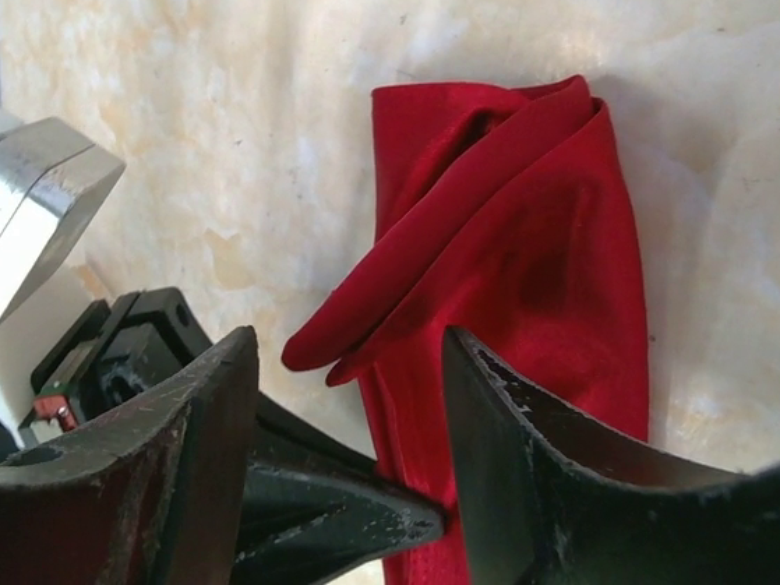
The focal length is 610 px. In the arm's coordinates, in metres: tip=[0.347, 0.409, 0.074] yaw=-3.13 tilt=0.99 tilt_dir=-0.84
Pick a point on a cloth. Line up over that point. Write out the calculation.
Cloth: at (503, 257)
Spot straight below the gripper: (350, 337)
Offset right in the picture ≈ 0.020 m
Offset up in the picture ≈ 0.018 m
Picture right, in the arm's axes = (cos(yaw), sin(yaw)) = (cos(-3.13), sin(-3.13)) = (-1.000, -0.012)
Picture up, in the arm's axes = (-sin(yaw), cos(yaw)) = (0.012, -1.000)
Move = offset right × picture right + offset up × picture up = 0.020 × (-1.000, -0.012) + 0.018 × (0.012, -1.000) = (-0.020, -0.018) m
Goal = tip + move = (0.347, 0.409) + (-0.020, -0.018) = (0.327, 0.391) m
Distance to move = √((-0.020)² + (-0.018)²) = 0.027 m
Lined up before the move (within 0.02 m)? 0.027 ≥ 0.02, so no
